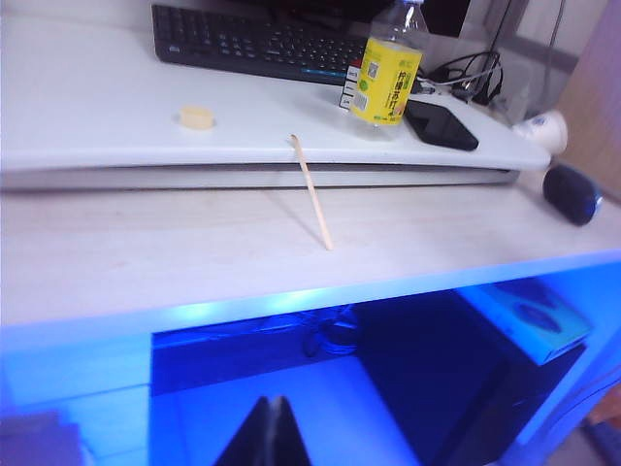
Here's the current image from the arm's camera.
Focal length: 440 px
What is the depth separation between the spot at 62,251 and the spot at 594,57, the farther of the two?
409 mm
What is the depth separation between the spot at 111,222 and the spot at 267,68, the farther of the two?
282 mm
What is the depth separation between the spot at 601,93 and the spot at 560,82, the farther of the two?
204 mm
